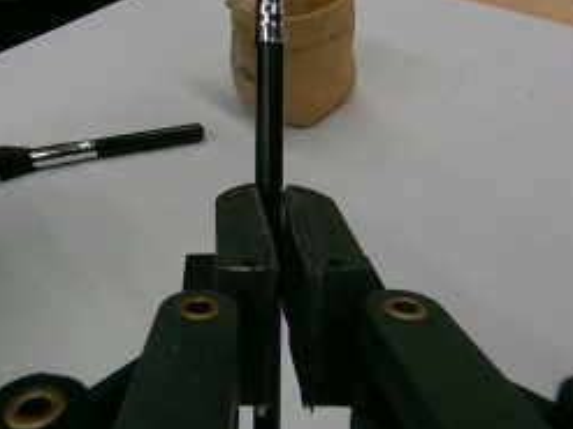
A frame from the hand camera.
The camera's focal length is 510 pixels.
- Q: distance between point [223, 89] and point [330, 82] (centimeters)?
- 9.5 cm
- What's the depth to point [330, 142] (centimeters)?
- 32.0 cm
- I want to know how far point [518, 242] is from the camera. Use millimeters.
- 256 mm
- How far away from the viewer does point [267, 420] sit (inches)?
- 3.5 in
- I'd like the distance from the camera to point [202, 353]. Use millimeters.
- 61 mm
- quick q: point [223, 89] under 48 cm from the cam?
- yes
